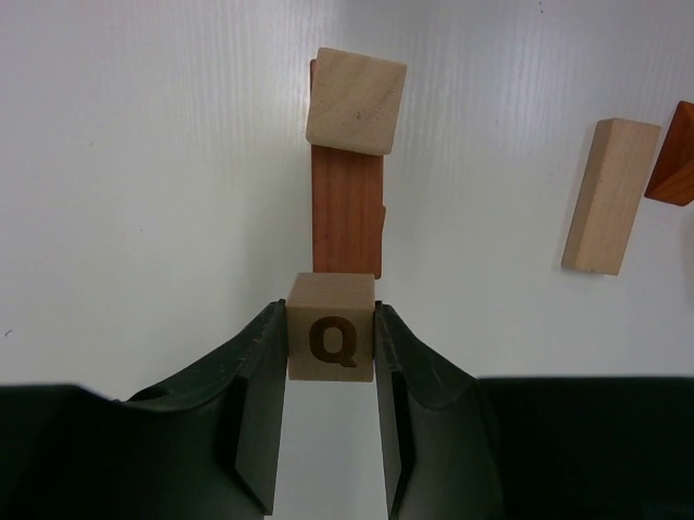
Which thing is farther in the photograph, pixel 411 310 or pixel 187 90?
pixel 411 310

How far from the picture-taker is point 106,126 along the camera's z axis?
23.1 centimetres

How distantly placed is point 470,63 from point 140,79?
18.1 centimetres

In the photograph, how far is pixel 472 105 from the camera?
242 millimetres

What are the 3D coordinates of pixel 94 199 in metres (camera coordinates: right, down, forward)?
(-0.145, -0.034, 0.239)

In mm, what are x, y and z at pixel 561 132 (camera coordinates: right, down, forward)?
(124, -76, 249)

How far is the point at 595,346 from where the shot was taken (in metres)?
0.283

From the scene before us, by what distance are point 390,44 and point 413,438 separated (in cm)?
22.1

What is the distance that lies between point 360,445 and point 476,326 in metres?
0.113

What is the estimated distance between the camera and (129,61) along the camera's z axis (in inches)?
8.82

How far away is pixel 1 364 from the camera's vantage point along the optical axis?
10.12 inches

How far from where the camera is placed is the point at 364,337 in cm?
13.9

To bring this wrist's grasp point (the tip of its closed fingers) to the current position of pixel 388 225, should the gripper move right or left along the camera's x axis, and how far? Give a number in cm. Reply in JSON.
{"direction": "right", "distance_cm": 2.9}

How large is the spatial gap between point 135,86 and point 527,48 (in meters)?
0.217

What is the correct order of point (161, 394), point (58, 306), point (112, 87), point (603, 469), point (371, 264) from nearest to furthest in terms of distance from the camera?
point (603, 469) < point (161, 394) < point (371, 264) < point (112, 87) < point (58, 306)

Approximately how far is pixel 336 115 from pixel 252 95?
0.113 metres

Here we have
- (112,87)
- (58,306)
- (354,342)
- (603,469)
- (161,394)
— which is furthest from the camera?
(58,306)

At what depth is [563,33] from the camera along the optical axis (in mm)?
236

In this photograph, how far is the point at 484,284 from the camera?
26.7 centimetres

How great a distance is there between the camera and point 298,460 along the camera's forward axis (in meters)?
0.287

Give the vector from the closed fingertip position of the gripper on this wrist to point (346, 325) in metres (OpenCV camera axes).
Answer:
(0.005, 0.003, -0.012)

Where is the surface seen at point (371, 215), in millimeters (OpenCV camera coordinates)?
(9, -19, 179)

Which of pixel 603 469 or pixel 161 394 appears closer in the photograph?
pixel 603 469

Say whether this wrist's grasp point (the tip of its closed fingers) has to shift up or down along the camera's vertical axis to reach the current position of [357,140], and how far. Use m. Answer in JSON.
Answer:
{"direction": "up", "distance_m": 0.059}

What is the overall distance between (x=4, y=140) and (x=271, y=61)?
0.151m

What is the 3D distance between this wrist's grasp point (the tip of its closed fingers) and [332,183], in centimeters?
5.6

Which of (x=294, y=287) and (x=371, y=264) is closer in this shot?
(x=294, y=287)
